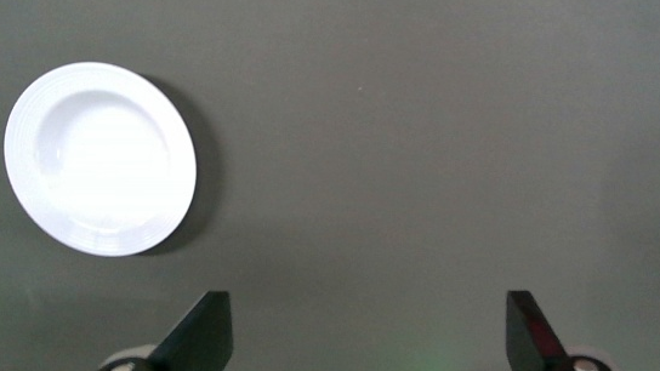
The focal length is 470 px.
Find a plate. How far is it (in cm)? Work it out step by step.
Pixel: (100, 155)
Edge pixels: (28, 87), (172, 230)
Span in the image = √((172 − 28)² + (230 − 87)²) = 203 px
Actual span ≈ 22.1 cm
Depth = focal length × actual span ÷ span in the image = 470 × 22.1 ÷ 203 = 51.2 cm
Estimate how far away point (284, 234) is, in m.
0.559
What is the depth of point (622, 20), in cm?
49.6
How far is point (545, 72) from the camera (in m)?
0.509
